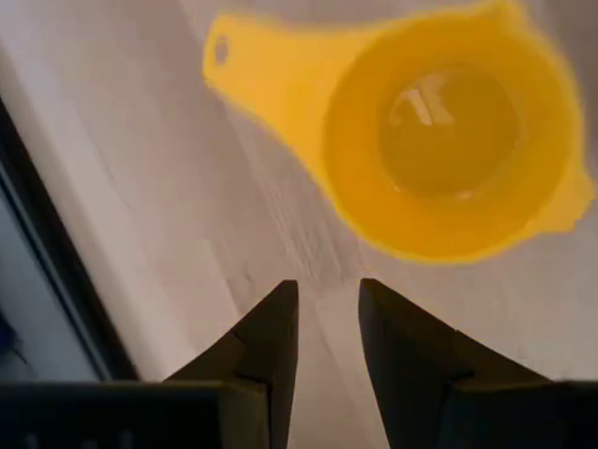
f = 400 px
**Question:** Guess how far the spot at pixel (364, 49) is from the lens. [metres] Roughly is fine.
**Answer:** 0.13 metres, roughly.

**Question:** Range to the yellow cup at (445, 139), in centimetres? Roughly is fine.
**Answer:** The depth is 17 centimetres.

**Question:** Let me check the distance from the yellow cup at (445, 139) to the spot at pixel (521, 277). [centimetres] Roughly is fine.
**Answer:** Just about 7 centimetres.

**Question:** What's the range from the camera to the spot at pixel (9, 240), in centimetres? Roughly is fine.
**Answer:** 28 centimetres or so.

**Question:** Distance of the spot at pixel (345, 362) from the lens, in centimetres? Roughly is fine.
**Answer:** Around 22 centimetres.

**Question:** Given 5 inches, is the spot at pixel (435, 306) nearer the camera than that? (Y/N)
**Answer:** N

